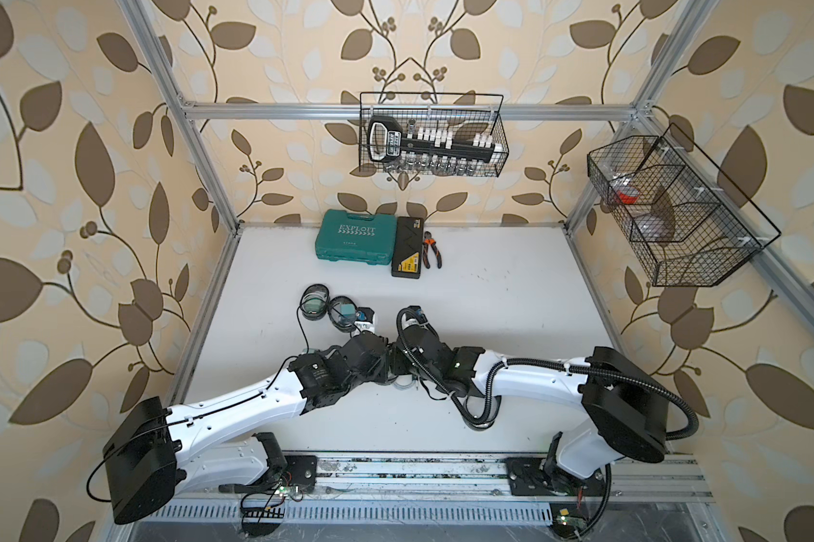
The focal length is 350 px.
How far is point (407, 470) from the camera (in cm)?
76.8
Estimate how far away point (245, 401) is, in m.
0.488
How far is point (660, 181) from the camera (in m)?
0.819
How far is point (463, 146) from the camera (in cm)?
84.3
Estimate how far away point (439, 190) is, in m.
1.148
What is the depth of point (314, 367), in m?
0.575
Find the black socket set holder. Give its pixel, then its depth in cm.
(387, 140), 86.0 cm
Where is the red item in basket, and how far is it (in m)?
(627, 191), 0.812 m
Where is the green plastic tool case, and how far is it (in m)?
(344, 237), 1.142 m
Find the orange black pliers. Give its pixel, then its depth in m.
(428, 241), 1.169 m
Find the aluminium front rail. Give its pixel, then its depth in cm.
(336, 471), 76.6 cm
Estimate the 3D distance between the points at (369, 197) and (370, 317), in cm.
56.0
